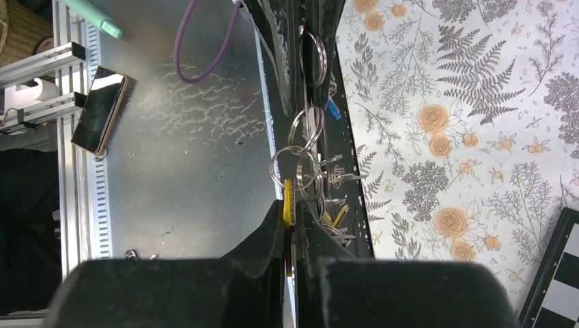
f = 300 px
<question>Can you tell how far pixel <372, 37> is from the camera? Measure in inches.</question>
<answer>17.8</answer>
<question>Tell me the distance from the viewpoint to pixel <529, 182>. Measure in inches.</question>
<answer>15.0</answer>
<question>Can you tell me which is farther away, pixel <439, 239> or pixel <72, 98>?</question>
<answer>pixel <72, 98></answer>
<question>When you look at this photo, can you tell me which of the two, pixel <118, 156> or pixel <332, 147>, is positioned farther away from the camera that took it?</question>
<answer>pixel <118, 156></answer>
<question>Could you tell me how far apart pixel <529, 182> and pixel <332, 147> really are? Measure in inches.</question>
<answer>10.4</answer>
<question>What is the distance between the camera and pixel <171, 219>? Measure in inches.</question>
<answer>20.4</answer>
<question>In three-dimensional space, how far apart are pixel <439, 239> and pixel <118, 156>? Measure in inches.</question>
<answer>22.5</answer>
